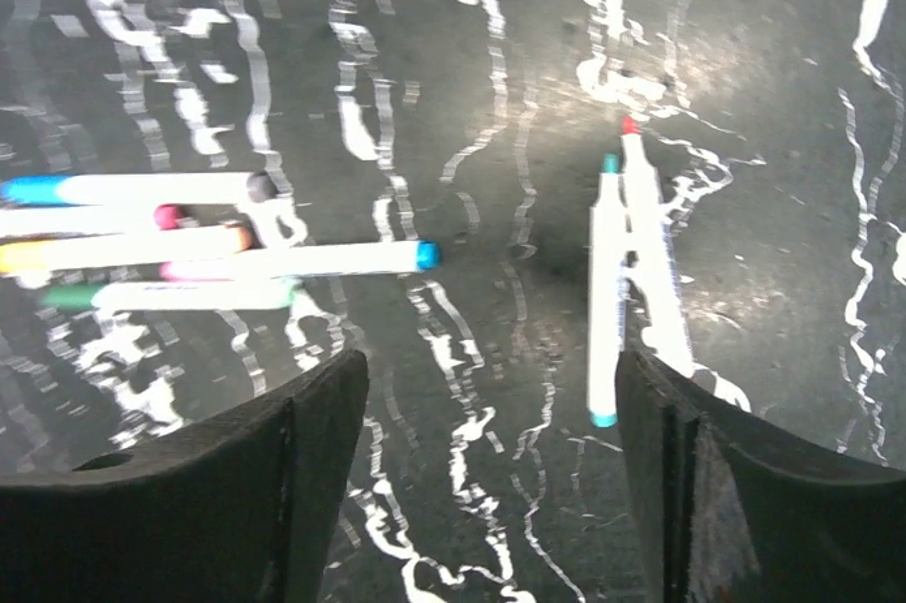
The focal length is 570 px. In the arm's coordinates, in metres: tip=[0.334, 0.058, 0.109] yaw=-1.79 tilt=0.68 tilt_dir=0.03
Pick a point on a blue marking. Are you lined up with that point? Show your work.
Blue marking: at (34, 189)
Where the gripper would land, going straight down: (539, 288)
Error right in the picture ~ -0.225 m
Error up in the picture ~ 0.040 m
Picture right, in the arm's axes = (cos(yaw), sin(yaw)) = (cos(-1.79), sin(-1.79)) = (-0.217, -0.976)
Picture up, in the arm's axes = (-sin(yaw), cos(yaw)) = (0.976, -0.217)
Move = error right * picture right + error up * picture up = -0.225 * (-0.217, -0.976) + 0.040 * (0.976, -0.217) = (0.088, 0.211) m
Target = tip + move = (0.334, 0.058) + (0.088, 0.211) = (0.422, 0.269) m
Distance to move = sqrt(0.088**2 + 0.211**2) = 0.229 m
Lined up (within 0.02 m)? 0.229 >= 0.02, so no
